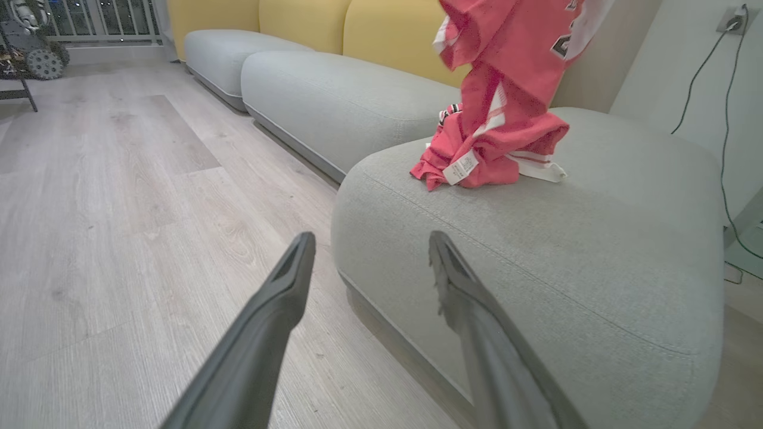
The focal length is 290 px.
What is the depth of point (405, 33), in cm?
137.3
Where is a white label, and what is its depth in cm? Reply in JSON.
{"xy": [459, 168], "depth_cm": 40.9}
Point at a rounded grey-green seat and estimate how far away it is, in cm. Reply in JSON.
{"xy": [592, 249], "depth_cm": 35.2}
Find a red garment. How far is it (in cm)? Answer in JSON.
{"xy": [507, 36], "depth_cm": 34.3}
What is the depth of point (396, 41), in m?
1.43
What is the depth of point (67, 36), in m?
2.47
